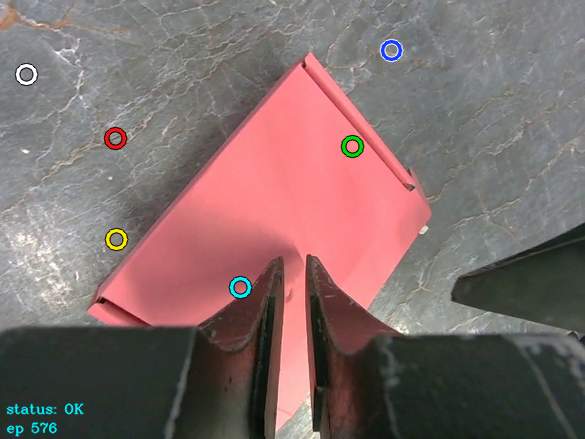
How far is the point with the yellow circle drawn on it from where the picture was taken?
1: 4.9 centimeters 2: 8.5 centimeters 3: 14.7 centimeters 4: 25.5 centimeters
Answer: 3: 14.7 centimeters
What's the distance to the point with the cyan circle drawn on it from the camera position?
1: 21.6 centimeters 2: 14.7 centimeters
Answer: 2: 14.7 centimeters
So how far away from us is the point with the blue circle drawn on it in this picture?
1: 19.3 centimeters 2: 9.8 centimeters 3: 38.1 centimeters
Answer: 1: 19.3 centimeters
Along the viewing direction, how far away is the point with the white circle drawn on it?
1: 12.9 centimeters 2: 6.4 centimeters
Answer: 1: 12.9 centimeters
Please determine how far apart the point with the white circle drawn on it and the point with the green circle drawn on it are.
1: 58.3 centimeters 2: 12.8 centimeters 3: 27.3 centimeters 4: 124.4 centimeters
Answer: 2: 12.8 centimeters
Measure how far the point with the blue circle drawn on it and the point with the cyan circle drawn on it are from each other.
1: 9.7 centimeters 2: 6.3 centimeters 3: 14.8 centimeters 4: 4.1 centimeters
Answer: 3: 14.8 centimeters
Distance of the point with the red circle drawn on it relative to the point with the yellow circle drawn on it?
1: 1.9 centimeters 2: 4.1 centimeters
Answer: 2: 4.1 centimeters
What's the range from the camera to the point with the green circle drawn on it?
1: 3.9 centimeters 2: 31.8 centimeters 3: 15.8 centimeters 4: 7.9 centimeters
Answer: 3: 15.8 centimeters
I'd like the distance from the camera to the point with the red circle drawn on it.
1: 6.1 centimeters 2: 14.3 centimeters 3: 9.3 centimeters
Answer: 2: 14.3 centimeters
